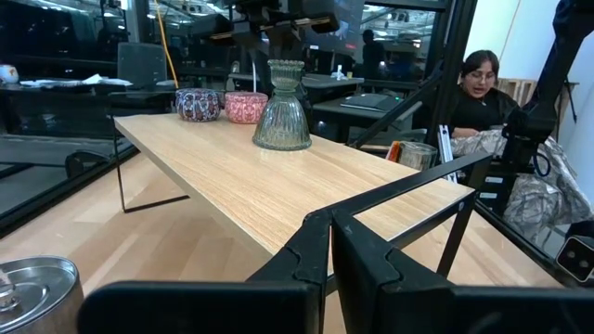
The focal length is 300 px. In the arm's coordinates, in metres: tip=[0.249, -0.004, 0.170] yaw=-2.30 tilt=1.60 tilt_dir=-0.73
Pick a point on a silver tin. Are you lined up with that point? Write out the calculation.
Silver tin: pixel (33, 296)
Going straight down, the gripper lands: below the image
Offset right in the image: about -0.176 m
Offset up in the image: about 0.061 m
Image right, in the arm's axes = (cos(yaw), sin(yaw)) = (cos(-2.30), sin(-2.30)) = (-0.666, -0.746)
Image up, in the arm's axes = (-sin(yaw), cos(yaw)) = (0.746, -0.666)
Move = offset right * image right + offset up * image up = -0.176 * (-0.666, -0.746) + 0.061 * (0.746, -0.666) = (0.163, 0.091) m
Goal = tip + move = (0.249, -0.004) + (0.163, 0.091) = (0.412, 0.087) m
Distance to move = sqrt(0.163^2 + 0.091^2) = 0.187 m
Lined up (within 0.02 m)? 0.187 >= 0.02, so no
